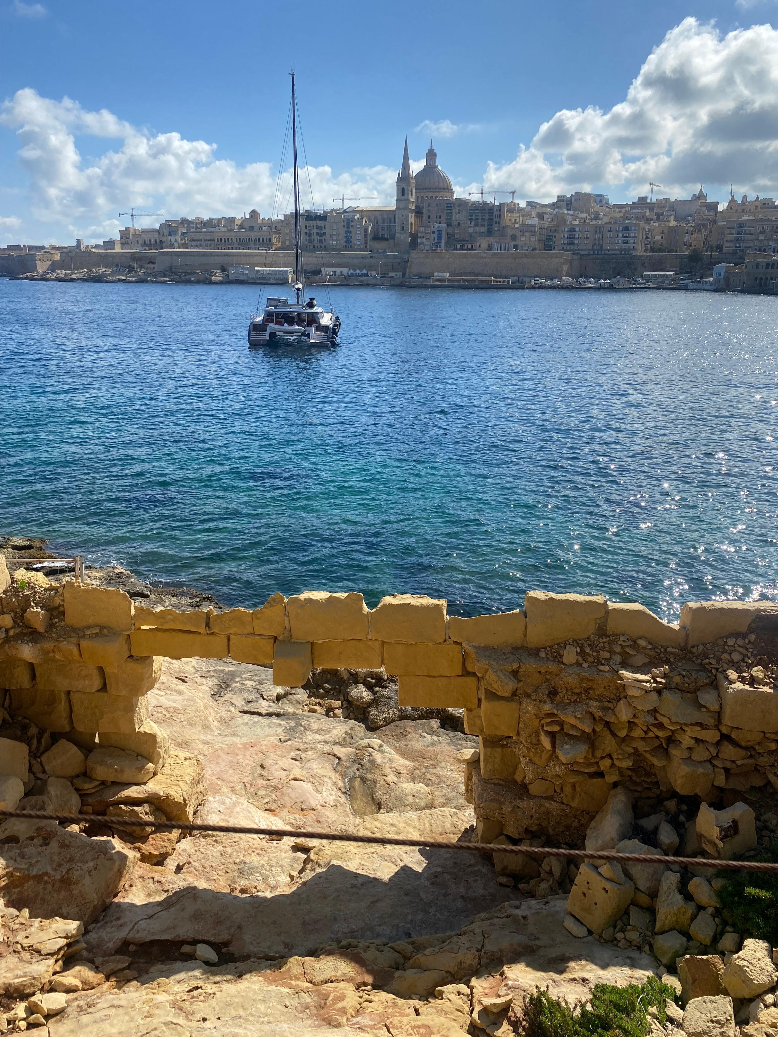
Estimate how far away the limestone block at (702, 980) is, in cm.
379.9
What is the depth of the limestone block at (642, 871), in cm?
458.2
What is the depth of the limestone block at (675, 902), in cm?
428.1
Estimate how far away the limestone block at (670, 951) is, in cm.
413.3
